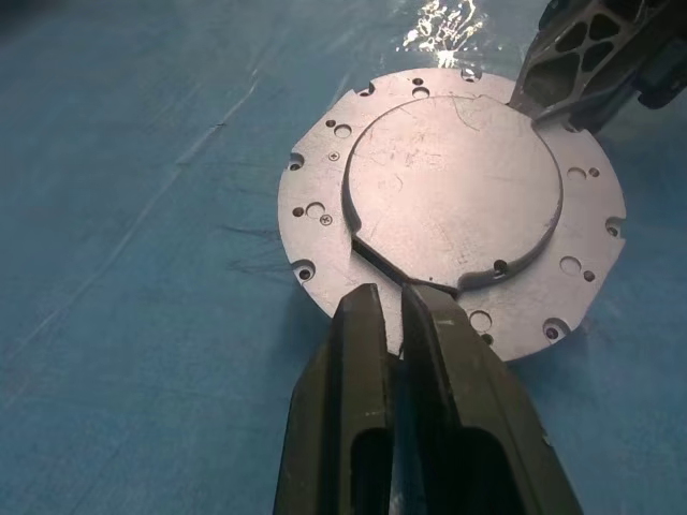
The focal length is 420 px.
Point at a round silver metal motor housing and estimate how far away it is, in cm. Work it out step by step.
Pixel: (423, 181)
Endpoints: (309, 132), (592, 300)
Span in pixels = √((592 − 309)² + (300 − 132)²) = 329 px
Actual span ≈ 9.3 cm
Distance from the camera = focal length × actual span / span in pixels = 420 × 9.3 / 329 = 11.9 cm
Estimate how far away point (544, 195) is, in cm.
11.3
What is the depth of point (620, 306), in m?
0.137
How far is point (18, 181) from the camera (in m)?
0.214
